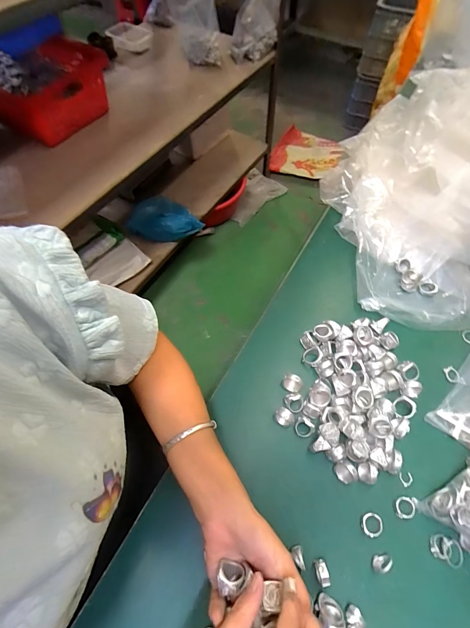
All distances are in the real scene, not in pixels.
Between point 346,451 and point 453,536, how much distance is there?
14.1cm

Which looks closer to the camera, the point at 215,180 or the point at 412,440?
the point at 412,440

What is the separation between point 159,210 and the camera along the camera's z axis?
1.16 m

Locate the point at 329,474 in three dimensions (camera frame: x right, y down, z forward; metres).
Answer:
(0.116, 0.196, 0.371)

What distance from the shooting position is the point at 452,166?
1.503 ft

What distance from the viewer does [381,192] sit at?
0.54m

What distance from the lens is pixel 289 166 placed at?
1640mm

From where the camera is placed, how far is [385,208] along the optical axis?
1.770 ft

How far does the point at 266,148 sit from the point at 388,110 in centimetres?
81.8

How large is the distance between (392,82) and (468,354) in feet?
3.83

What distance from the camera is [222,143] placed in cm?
145.5

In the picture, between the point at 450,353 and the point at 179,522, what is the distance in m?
0.44

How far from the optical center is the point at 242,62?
108.2 centimetres

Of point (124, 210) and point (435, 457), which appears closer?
point (435, 457)

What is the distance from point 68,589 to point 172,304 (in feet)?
3.71

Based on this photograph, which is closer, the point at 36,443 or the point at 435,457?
the point at 36,443

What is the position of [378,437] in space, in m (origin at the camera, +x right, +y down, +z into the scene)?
(0.176, 0.151, 0.373)

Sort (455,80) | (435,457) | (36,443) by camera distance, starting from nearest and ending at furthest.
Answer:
(36,443), (435,457), (455,80)

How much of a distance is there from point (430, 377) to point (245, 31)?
1.26 m

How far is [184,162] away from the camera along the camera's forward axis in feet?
4.71

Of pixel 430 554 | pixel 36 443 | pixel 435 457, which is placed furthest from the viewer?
pixel 435 457

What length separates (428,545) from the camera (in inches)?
13.35

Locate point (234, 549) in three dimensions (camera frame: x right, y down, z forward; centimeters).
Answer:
(-0.1, 21.1, 27.2)
